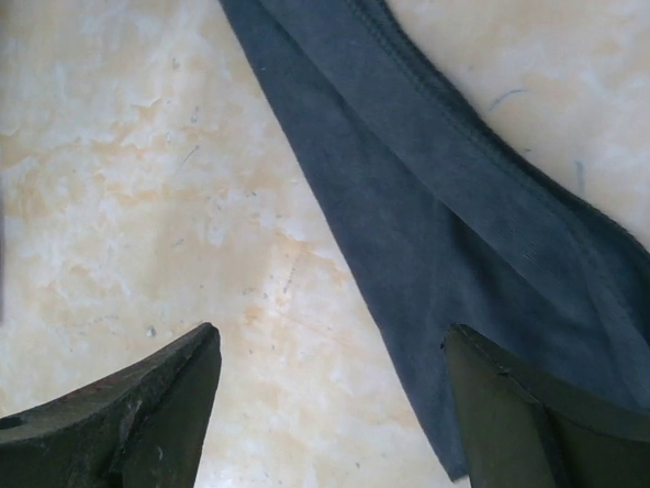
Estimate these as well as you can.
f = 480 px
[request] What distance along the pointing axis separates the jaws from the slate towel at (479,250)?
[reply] 0.075 meters
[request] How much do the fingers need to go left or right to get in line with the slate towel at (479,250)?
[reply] 0.068 meters to the right
